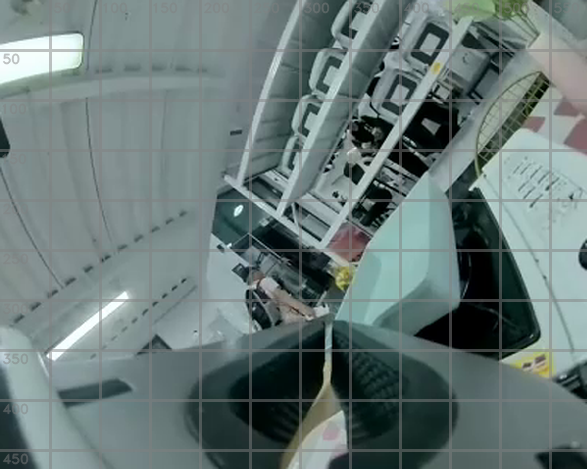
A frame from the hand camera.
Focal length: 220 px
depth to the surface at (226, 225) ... 5.8 meters
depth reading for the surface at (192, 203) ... 3.0 meters
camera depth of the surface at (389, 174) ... 3.3 meters
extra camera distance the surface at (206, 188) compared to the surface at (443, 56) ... 2.2 meters
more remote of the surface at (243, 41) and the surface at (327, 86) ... The surface at (243, 41)
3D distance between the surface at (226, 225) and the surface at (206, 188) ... 3.1 meters
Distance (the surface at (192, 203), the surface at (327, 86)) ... 2.5 meters
